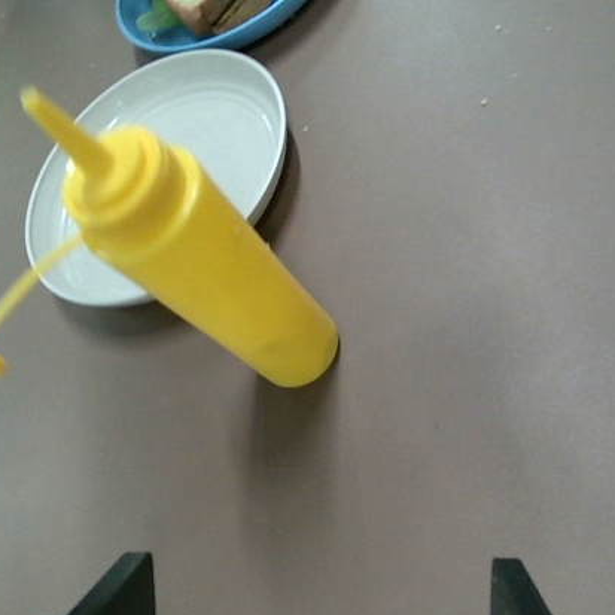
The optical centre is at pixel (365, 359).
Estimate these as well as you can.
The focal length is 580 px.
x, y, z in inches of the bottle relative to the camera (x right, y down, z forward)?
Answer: (-2.6, -1.8, 7.0)
